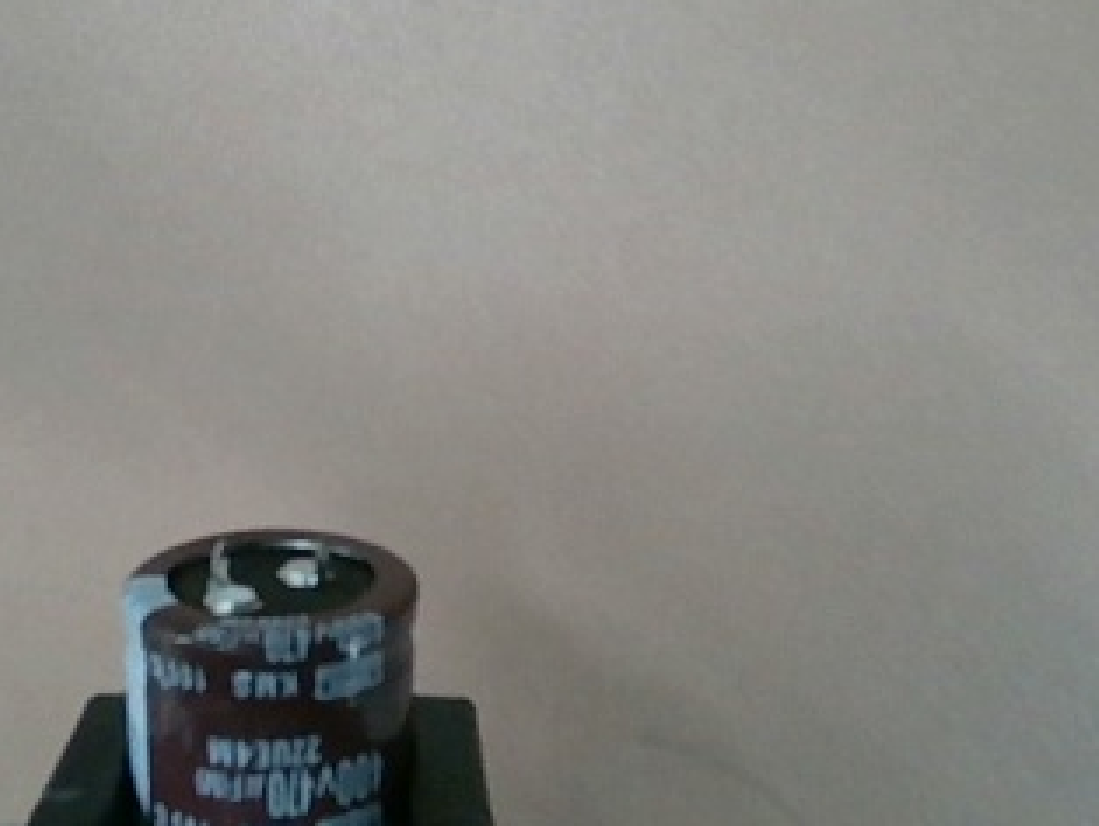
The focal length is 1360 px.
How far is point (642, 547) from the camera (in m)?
0.241
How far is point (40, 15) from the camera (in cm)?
25.5
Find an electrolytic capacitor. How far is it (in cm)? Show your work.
Position in the image: (267, 757)
Endpoints: (138, 794), (407, 794)
Size in pixels = 407 − 138 = 269 px
Physical size ≈ 2.8 cm
Distance from the camera = focal length × physical size / size in pixels = 1360 × 2.8 / 269 = 14.2 cm
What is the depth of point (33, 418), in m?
0.259
